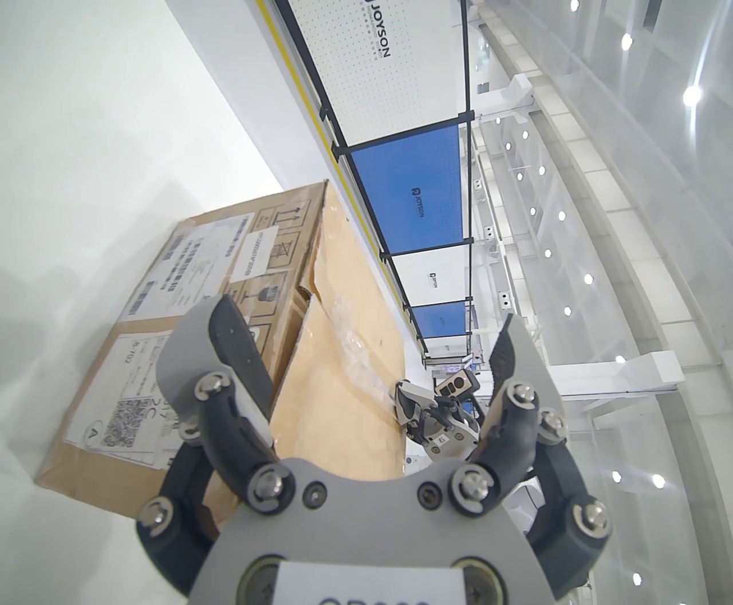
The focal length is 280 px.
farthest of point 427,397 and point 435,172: point 435,172
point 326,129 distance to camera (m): 2.2
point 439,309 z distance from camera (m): 4.6
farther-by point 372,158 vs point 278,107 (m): 0.8
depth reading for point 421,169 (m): 2.5
